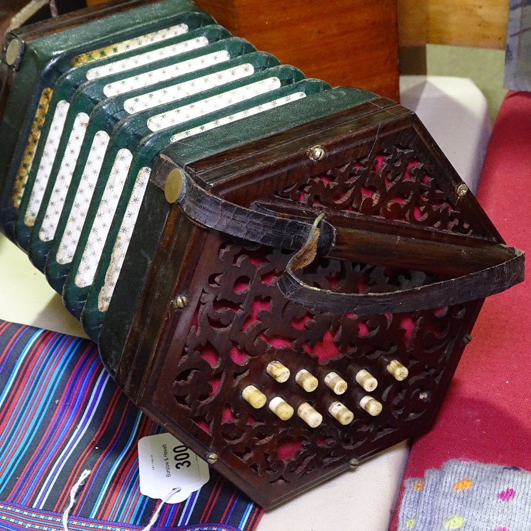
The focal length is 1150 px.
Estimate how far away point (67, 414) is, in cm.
64.5
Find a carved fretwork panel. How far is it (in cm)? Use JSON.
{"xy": [301, 343], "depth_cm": 52.2}
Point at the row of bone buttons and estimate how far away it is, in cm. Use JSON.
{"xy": [311, 386], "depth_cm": 52.1}
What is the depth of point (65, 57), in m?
0.593
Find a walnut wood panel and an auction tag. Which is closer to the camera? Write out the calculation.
Walnut wood panel: pixel (288, 331), depth ~ 51.6 cm
Auction tag: pixel (169, 468), depth ~ 59.7 cm
Compare the depths: 51.6 < 59.7
Closer to the camera: walnut wood panel
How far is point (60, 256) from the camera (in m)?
0.586
